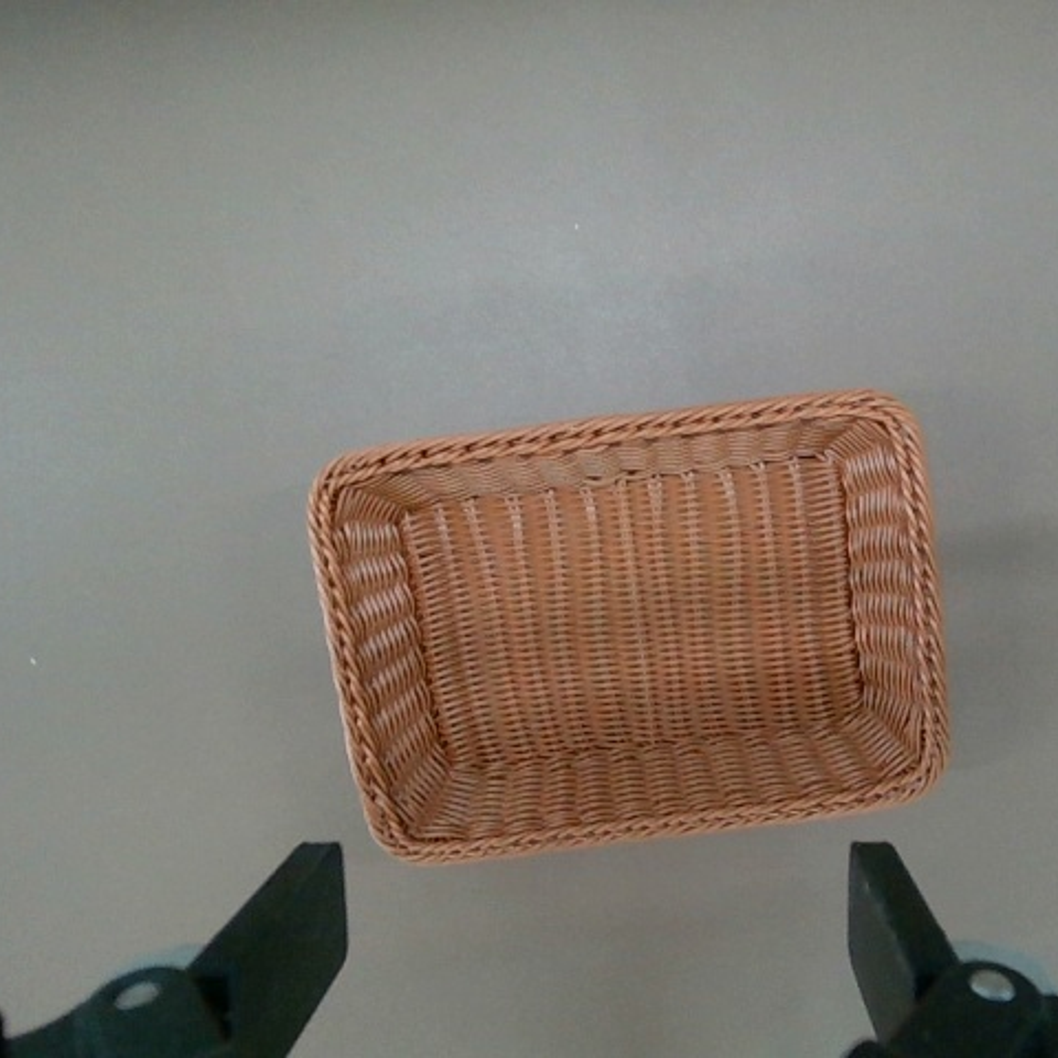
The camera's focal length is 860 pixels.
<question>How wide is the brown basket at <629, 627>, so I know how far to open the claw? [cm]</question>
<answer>23.7</answer>
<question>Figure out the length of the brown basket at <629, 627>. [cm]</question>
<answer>33.7</answer>
